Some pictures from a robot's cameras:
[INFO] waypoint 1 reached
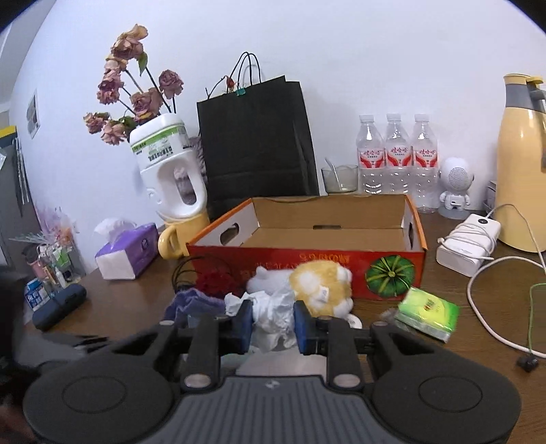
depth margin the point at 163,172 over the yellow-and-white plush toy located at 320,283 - 24 cm
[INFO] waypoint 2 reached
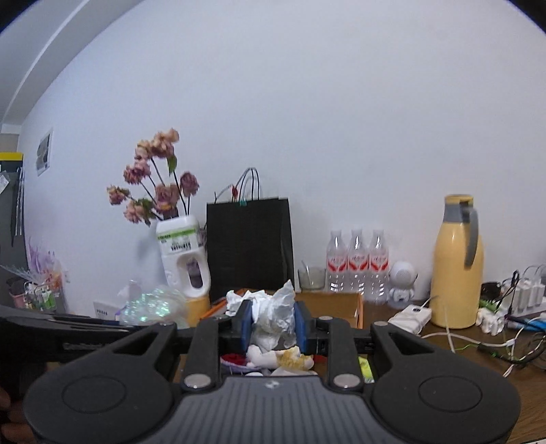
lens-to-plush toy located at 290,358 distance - 35 cm
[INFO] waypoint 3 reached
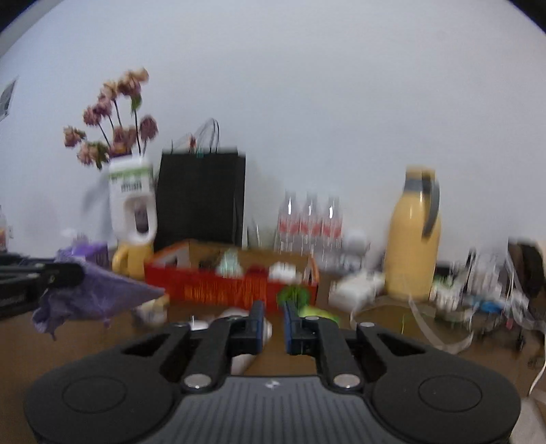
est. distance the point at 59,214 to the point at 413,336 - 139 cm
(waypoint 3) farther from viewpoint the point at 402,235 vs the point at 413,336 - the point at 402,235
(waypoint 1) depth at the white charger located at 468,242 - 29 cm
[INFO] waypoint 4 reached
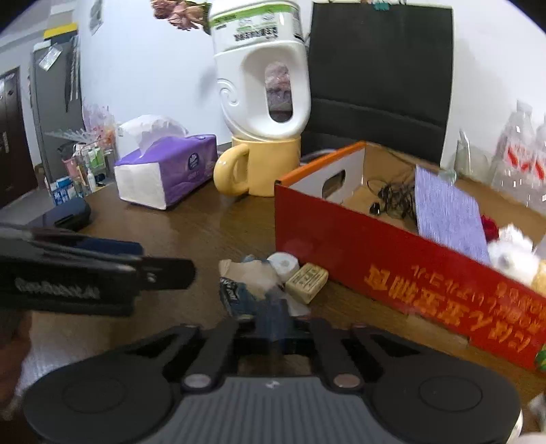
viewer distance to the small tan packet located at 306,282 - 19 cm
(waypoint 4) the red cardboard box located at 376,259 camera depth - 17 cm
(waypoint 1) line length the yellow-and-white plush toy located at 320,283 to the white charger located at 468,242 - 27 cm
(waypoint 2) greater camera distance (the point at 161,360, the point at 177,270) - the point at 177,270
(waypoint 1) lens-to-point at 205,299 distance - 21 cm
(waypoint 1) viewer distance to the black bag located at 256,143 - 52 cm
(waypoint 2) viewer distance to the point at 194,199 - 89 cm
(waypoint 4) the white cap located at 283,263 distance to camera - 21 cm
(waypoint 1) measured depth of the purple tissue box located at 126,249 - 42 cm
